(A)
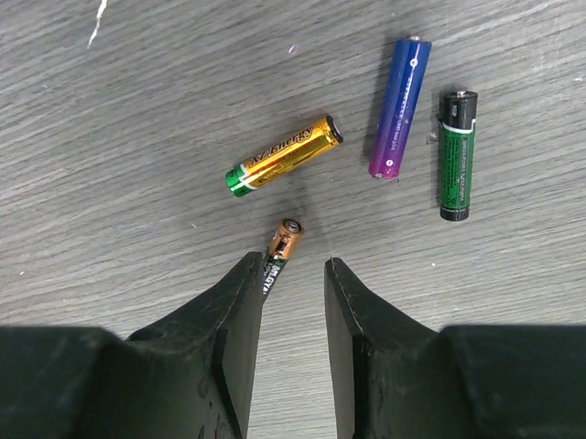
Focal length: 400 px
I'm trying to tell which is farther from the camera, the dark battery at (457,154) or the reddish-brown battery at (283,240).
The reddish-brown battery.
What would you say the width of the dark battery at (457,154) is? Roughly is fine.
Approximately 10mm.
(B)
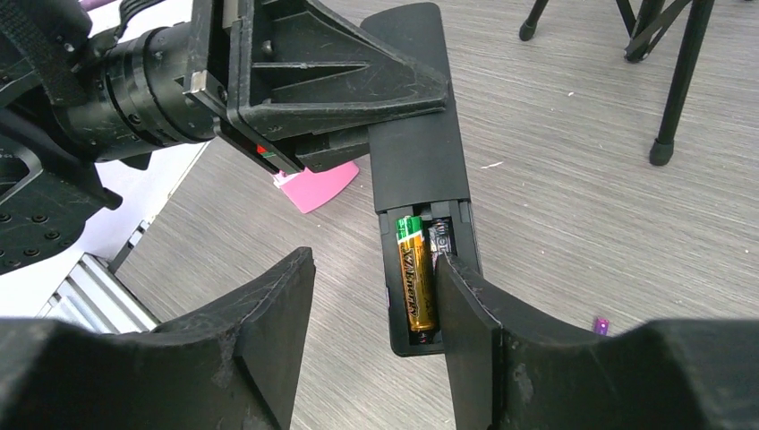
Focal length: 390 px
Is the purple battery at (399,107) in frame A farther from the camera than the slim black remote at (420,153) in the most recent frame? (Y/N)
N.
